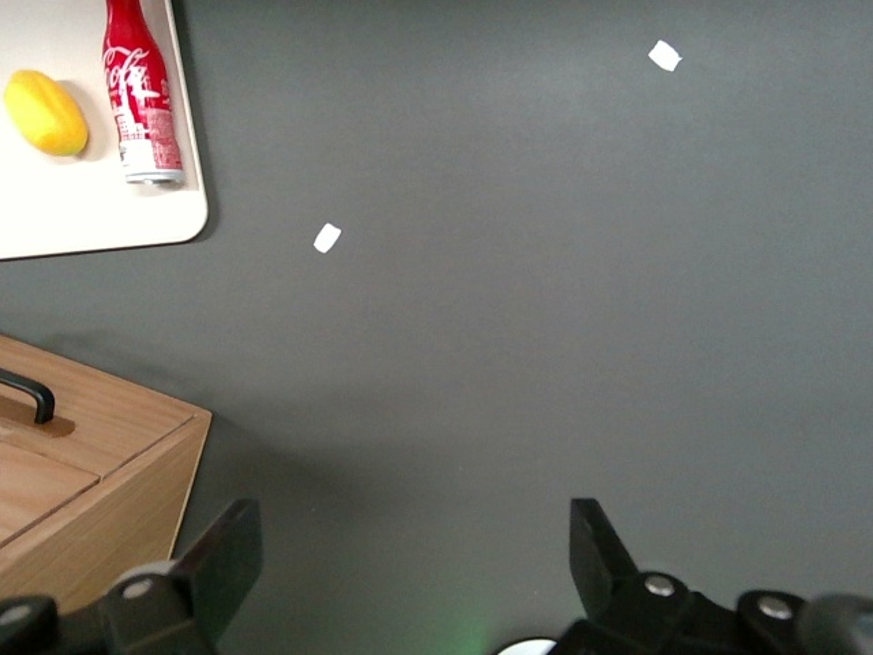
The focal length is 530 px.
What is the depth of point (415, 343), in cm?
56.7
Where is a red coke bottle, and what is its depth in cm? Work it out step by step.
Position in the image: (135, 93)
Edge pixels: (110, 97), (167, 87)
Size in pixels = √((167 - 110)² + (97 - 87)²) = 58 px
Physical size ≈ 5.0 cm
Distance from the camera = focal length × physical size / size in pixels = 530 × 5.0 / 58 = 45.7 cm
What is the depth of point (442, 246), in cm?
54.6
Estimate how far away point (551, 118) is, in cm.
51.9
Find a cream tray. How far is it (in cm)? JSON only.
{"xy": [81, 219], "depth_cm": 54.9}
